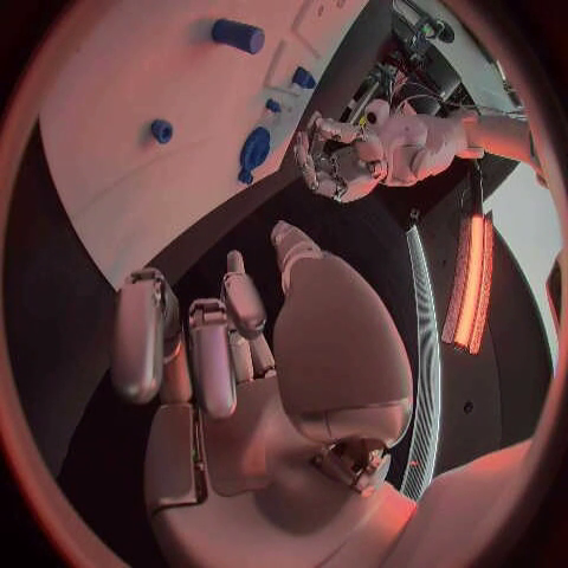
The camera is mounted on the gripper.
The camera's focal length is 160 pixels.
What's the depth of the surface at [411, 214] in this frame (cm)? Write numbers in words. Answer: one hundred seventy-nine centimetres
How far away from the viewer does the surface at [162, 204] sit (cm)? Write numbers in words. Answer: fourteen centimetres
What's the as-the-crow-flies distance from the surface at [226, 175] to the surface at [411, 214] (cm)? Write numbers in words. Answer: two hundred sixty-five centimetres
